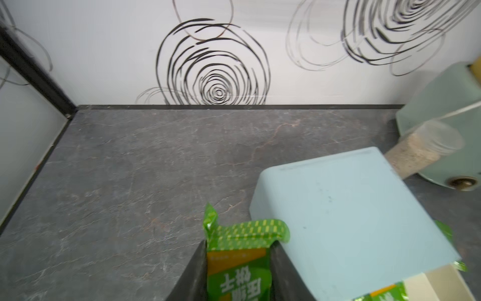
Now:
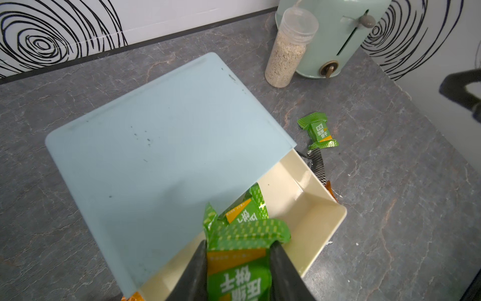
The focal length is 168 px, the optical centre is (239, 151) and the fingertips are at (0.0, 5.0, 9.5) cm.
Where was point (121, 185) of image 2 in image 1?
[311, 223]
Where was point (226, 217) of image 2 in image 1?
[370, 294]
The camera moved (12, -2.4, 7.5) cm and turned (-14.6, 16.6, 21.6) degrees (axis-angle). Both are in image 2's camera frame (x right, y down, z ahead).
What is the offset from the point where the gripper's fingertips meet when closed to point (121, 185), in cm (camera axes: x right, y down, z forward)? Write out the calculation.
In image 1: (311, 223)
Lens distortion: small
With the camera's turn undone = (311, 223) rotated by (14.6, -16.6, -21.6) degrees = (268, 155)
Shift in x = 268 - 121 = 147 px
Pixels from centre = 268 - 239 = 29 px
Depth = (focal length · move right - pixels from centre · move ahead) / shift = (168 · 12 - 29 · 7.5) / 147 = (2016 - 217.5) / 147 = 1798.5 / 147 = 12.2 cm
Right of the camera ≈ -8.5 cm
Down from the camera ≈ 2.3 cm
From the fingertips = (right, down, depth) - fingertips = (-8.5, 2.3, 12.2) - (0.0, 5.0, 9.5) = (-8.5, -2.7, 2.7) cm
Is that point where the fingertips would close? no
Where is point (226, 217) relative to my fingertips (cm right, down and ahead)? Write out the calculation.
In image 1: (370, 294)
Lens distortion: small
With the camera's turn undone = (370, 294) rotated by (14.6, -16.6, -21.6) degrees = (319, 184)
Shift in x = 319 - 226 = 93 px
Pixels from centre = 319 - 239 = 80 px
Depth = (focal length · move right - pixels from centre · move ahead) / shift = (168 · 12 - 80 · 7.5) / 93 = (2016 - 600) / 93 = 1416 / 93 = 15.2 cm
Right of the camera ≈ -1.2 cm
Down from the camera ≈ 5.6 cm
From the fingertips = (right, down, depth) - fingertips = (-1.2, 5.6, 15.2) - (0.0, 5.0, 9.5) = (-1.2, 0.6, 5.7) cm
Is that point where the fingertips would close? no
